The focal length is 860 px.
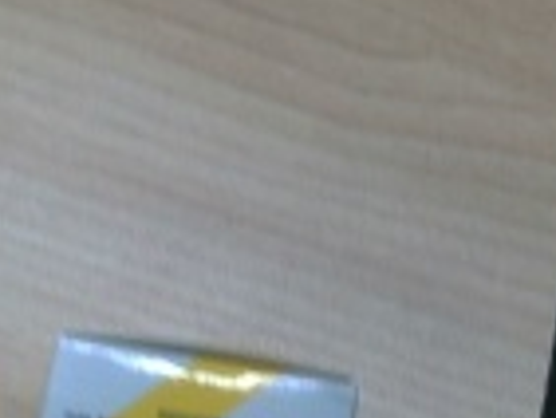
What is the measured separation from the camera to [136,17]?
0.193 metres

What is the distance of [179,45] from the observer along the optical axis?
19.2 cm

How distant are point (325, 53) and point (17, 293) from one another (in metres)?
0.086

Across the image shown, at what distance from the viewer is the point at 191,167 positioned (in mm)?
182

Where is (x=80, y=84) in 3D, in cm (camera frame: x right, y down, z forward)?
(-4.3, -2.7, 18.5)

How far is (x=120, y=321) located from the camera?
0.168 metres

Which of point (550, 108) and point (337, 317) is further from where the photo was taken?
point (550, 108)

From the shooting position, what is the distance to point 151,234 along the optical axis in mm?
175

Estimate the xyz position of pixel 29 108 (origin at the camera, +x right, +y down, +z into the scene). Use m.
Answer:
(-0.054, -0.022, 0.182)

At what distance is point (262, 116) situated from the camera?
0.617 feet

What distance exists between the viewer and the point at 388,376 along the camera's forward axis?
0.172 metres

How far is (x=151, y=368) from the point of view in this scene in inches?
4.40

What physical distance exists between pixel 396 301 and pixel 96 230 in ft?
0.207

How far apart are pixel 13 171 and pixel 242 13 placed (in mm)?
63

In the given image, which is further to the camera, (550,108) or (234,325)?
(550,108)

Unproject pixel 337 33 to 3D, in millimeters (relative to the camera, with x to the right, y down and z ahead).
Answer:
(13, -39, 198)

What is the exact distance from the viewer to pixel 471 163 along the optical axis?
0.190m

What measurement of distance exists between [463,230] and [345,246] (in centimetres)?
2.5

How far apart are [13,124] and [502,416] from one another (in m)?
0.117

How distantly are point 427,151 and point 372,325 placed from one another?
0.041 m
